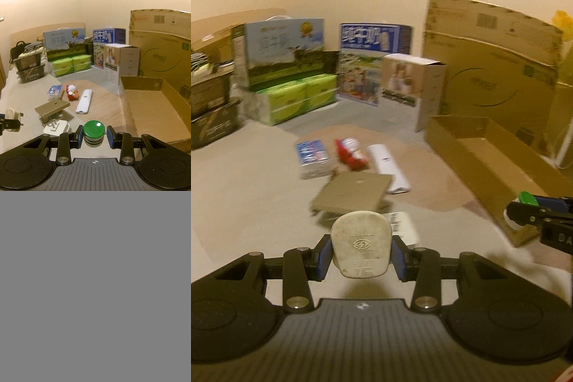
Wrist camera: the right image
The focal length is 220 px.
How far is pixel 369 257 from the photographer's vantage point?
5.36 inches

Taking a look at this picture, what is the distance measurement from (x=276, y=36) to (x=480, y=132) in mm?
624

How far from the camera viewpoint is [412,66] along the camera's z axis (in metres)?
0.457

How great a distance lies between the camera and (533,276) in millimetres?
251

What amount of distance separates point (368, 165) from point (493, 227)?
0.827ft

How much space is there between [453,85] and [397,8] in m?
0.874

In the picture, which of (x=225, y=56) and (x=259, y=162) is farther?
(x=225, y=56)

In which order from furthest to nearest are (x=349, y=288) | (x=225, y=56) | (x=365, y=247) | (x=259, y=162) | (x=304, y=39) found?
1. (x=225, y=56)
2. (x=304, y=39)
3. (x=259, y=162)
4. (x=349, y=288)
5. (x=365, y=247)

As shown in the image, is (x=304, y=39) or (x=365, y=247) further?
(x=304, y=39)

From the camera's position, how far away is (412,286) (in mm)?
237

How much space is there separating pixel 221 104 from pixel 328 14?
4.202 feet

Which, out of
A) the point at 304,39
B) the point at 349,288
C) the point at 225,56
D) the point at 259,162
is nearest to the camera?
the point at 349,288

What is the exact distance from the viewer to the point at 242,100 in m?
0.526

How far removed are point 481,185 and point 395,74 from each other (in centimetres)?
34.3

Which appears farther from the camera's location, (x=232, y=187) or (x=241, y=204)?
(x=232, y=187)

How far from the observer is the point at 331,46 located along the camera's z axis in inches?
49.98

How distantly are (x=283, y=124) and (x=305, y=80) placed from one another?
15.7cm

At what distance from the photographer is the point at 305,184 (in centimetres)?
35.2

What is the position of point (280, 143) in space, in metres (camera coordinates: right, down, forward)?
(-0.228, -0.107, 0.448)

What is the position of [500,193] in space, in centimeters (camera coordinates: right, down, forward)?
(18.8, 0.5, 31.2)

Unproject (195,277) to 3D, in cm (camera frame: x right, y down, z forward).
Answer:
(-23.4, 11.4, 18.8)

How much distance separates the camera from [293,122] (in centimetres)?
53.6

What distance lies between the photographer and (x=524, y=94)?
0.446m
